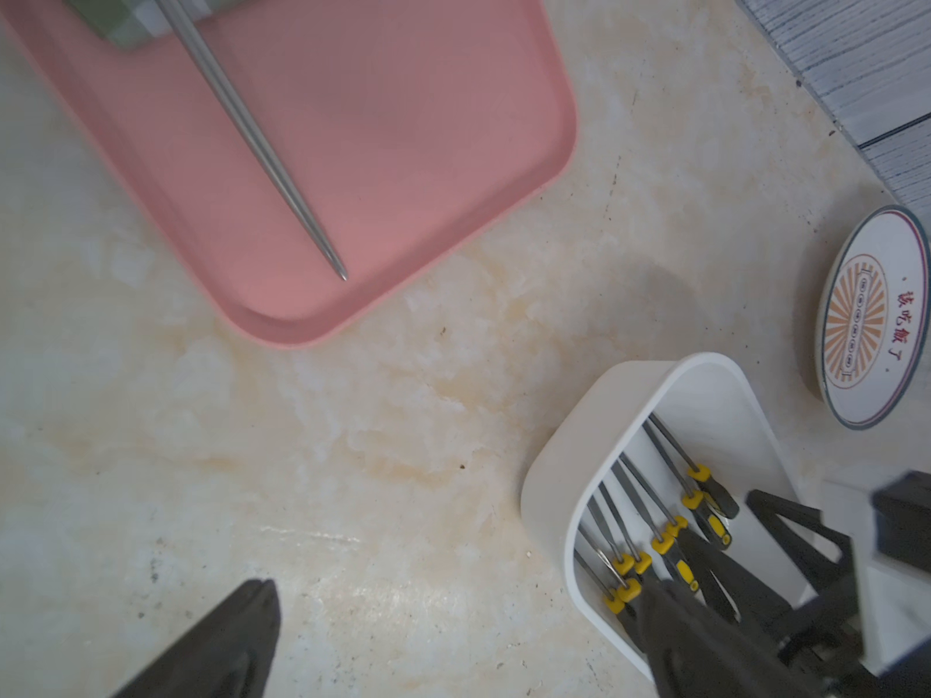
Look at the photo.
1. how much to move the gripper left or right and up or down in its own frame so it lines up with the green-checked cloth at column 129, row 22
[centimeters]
Aligning the claw with the green-checked cloth at column 129, row 22 in the tool frame takes 12 cm to the left and 13 cm up.
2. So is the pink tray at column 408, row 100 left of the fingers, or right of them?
It's left for the pink tray at column 408, row 100.
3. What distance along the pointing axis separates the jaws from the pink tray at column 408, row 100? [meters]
I'd say 0.17 m.
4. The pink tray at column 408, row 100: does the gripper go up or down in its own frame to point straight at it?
To aim directly at the pink tray at column 408, row 100, the end effector must shift, in its own frame, up.
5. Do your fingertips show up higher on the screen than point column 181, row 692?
Yes.
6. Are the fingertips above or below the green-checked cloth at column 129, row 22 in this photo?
The fingertips appear below the green-checked cloth at column 129, row 22 in the photo.
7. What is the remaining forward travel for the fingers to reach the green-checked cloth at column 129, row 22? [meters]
Close to 0.13 m.
